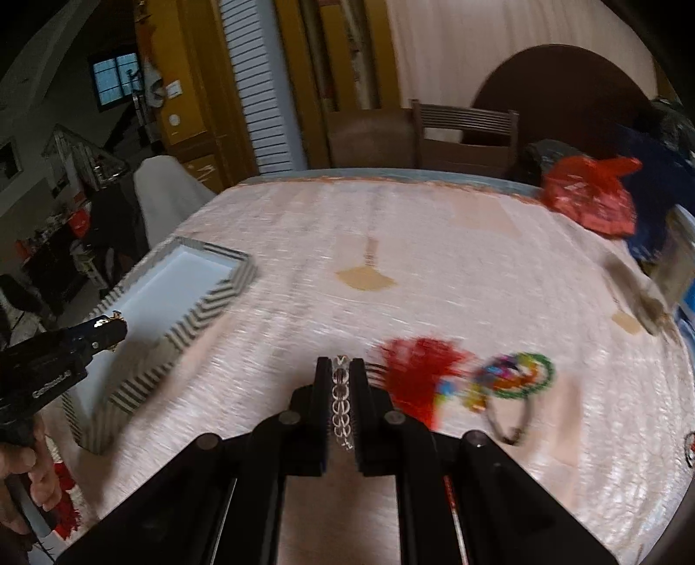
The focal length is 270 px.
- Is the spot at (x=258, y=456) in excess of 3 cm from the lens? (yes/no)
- yes
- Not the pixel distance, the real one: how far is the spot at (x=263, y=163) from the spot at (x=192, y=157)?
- 38.9 cm
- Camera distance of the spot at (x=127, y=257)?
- 90.2 cm
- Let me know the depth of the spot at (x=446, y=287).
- 28.8 cm
